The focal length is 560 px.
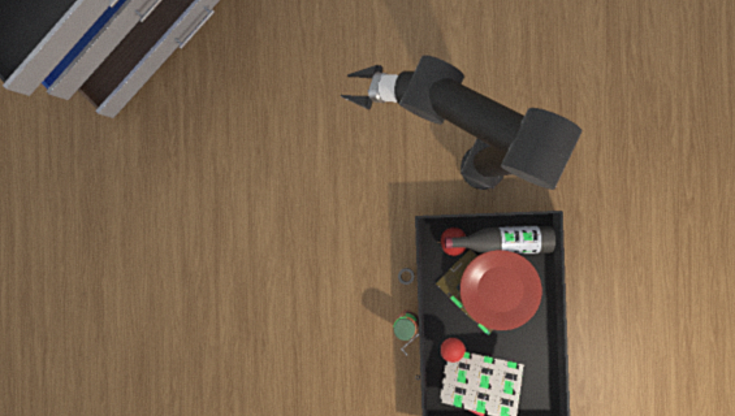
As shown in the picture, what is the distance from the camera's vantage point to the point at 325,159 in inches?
66.98

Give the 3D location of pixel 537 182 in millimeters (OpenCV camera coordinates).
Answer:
(295, -43, 944)

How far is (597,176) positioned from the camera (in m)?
1.573

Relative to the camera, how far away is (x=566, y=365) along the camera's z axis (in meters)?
1.462

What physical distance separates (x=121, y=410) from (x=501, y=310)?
4.023ft

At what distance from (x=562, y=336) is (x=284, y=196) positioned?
906mm

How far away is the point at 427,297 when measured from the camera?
164.1cm

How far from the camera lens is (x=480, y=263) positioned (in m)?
1.527

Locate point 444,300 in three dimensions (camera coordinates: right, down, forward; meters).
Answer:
(0.229, 0.277, 1.633)

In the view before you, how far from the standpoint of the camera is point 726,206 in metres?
1.516

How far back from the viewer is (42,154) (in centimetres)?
184.8

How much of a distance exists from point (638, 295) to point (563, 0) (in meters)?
0.880

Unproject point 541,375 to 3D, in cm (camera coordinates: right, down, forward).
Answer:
(50.9, 48.8, 158.4)

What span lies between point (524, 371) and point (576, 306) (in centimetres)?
24.3

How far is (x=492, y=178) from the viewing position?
1460 mm

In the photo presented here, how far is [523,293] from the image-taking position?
150.6 centimetres
